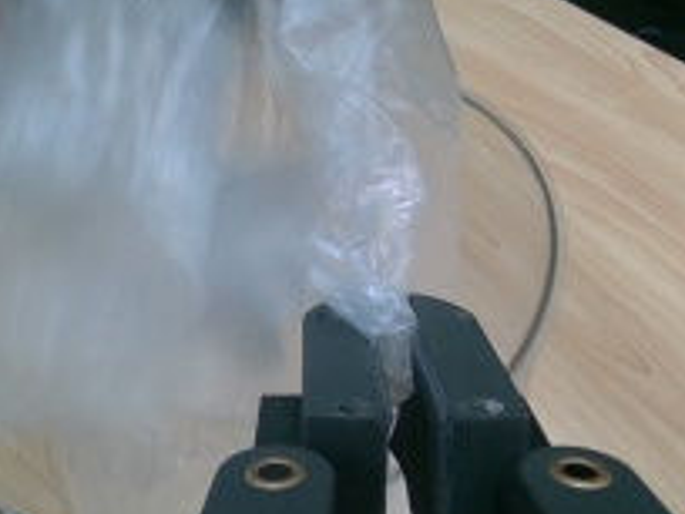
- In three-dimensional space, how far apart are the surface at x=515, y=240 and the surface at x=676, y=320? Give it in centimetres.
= 8.8
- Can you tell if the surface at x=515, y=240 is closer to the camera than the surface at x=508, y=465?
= No.
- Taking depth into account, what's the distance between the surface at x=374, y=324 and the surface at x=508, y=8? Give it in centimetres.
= 51.0
